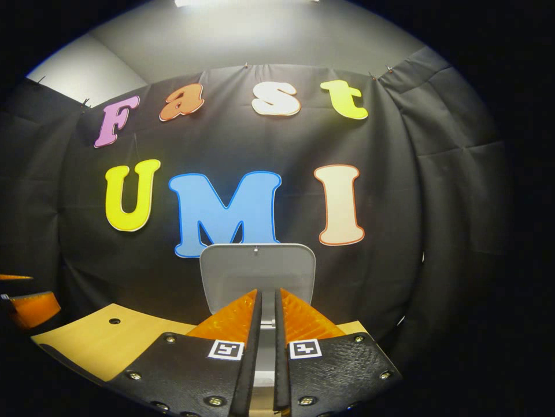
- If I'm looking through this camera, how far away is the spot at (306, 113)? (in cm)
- 66.0 cm or so.
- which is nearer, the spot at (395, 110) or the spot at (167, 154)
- That would be the spot at (167, 154).
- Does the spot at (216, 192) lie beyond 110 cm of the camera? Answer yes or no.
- No
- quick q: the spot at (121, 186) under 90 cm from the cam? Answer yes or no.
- Yes
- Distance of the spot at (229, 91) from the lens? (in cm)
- Depth: 60.5 cm.
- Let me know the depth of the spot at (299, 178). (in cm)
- About 61.0 cm.
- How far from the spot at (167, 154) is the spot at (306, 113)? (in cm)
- roughly 56.1 cm
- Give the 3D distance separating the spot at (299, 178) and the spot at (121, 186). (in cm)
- 68.0 cm or so.
